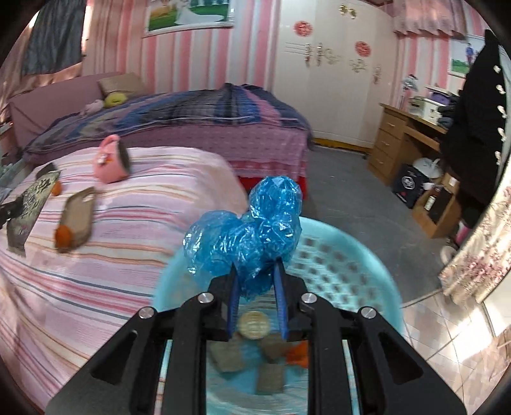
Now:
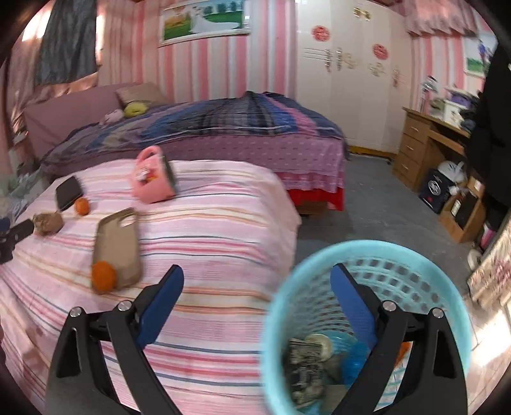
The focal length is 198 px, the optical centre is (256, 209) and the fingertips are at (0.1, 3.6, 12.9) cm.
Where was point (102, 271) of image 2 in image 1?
[62, 233]
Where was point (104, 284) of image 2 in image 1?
[63, 244]
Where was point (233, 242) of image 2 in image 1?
[160, 211]
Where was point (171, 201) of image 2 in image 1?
[124, 181]
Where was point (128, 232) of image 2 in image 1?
[87, 206]
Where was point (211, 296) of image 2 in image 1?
[132, 251]
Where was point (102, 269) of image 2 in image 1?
[62, 232]
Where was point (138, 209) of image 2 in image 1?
[97, 188]
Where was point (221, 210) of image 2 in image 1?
[159, 187]
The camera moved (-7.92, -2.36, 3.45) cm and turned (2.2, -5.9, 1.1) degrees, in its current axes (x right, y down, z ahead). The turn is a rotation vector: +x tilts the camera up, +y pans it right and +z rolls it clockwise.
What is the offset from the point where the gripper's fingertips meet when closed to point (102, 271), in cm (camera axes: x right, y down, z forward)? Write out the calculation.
Same point in image 1: (62, 233)
Lens distortion: too large to triangulate
Depth by eye ≈ 15.6 cm
Right of the camera ≈ -16.4 cm
Down from the camera ≈ 6.7 cm
Offset = (right, down, depth) − fingertips = (-16.4, 6.7, 15.6) − (0.1, 3.6, 12.9) = (-16.5, 3.1, 2.7) cm
Between the fingers? no
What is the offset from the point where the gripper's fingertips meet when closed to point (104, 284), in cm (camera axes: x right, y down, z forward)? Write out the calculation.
Same point in image 1: (63, 244)
Lens distortion: too large to triangulate
Depth by eye ≈ 15.3 cm
Right of the camera ≈ -16.3 cm
Down from the camera ≈ 8.0 cm
Offset = (right, down, depth) − fingertips = (-16.3, 8.0, 15.3) − (0.1, 3.6, 12.9) = (-16.4, 4.4, 2.4) cm
Between the fingers? no
